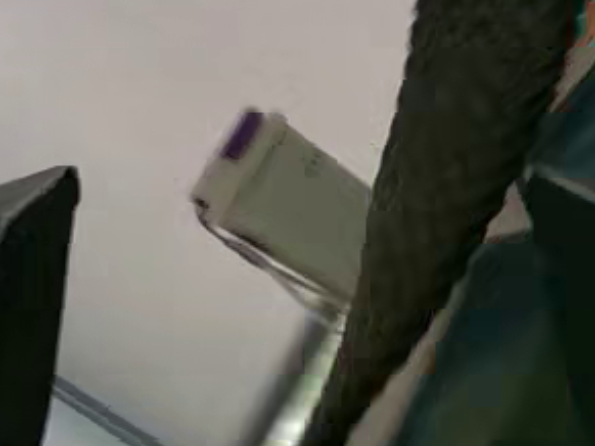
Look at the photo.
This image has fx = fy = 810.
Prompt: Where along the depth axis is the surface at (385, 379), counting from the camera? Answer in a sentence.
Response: Its depth is about 0.113 meters.

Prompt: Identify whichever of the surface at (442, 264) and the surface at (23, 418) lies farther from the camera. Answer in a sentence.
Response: The surface at (442, 264) is further.

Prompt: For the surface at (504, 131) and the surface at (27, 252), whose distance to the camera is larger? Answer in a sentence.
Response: That's the surface at (504, 131).

